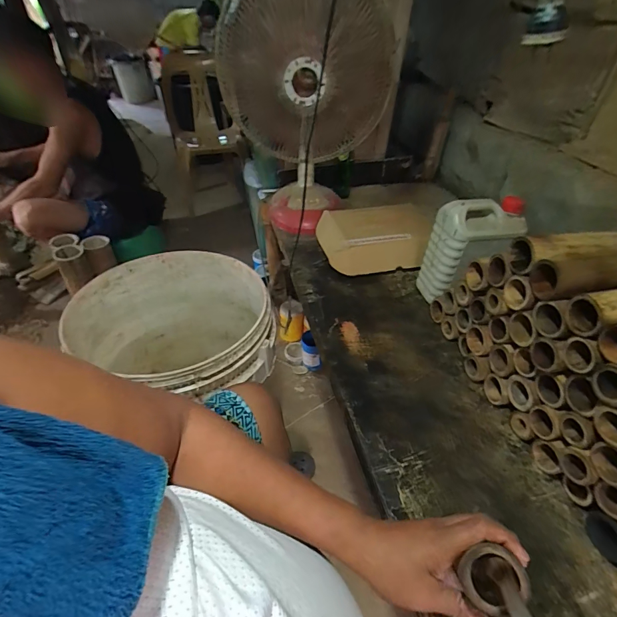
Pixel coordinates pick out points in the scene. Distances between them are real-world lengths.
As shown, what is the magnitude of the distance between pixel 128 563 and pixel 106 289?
80.5 cm

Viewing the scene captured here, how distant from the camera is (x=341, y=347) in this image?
0.752 metres

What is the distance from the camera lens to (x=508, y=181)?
1120mm

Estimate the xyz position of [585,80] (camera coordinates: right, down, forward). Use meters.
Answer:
(0.649, -0.532, 0.872)

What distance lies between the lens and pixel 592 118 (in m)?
0.908

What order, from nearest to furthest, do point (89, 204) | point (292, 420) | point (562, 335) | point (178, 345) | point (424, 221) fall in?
point (562, 335)
point (424, 221)
point (178, 345)
point (292, 420)
point (89, 204)

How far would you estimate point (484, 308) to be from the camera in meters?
0.655

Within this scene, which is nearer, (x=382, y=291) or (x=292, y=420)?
(x=382, y=291)

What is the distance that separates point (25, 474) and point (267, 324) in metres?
0.618

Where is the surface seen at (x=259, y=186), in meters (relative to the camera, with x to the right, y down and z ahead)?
(-0.202, -0.496, 1.544)

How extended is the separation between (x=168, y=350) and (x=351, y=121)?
79.6 cm

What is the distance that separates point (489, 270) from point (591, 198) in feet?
1.523

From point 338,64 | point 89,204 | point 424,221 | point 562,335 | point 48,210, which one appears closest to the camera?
point 562,335

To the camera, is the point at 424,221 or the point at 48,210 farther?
the point at 48,210

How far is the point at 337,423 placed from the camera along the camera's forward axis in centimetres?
119.6

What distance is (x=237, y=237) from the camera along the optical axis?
80.38 inches

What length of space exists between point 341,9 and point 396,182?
0.618m

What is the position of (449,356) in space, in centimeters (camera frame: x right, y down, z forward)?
(29.0, 10.0, 75.0)

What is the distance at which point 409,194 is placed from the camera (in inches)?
52.67

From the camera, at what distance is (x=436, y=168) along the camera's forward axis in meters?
1.389

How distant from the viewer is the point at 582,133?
938 millimetres

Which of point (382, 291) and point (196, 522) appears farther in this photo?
point (382, 291)

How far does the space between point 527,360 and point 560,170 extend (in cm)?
65.6
